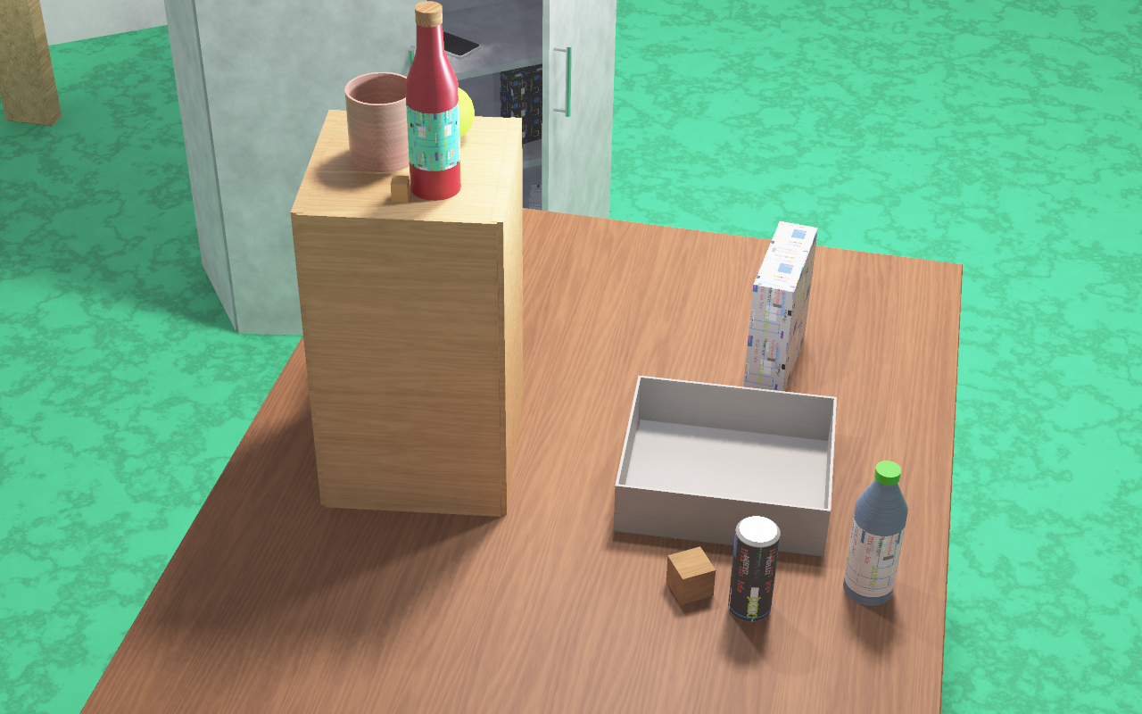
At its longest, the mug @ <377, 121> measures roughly 0.12 metres.
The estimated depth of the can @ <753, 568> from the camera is 1.96 metres.
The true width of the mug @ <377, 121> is 0.07 metres.
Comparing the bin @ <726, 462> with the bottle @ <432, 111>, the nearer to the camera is the bottle.
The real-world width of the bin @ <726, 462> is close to 0.29 metres.
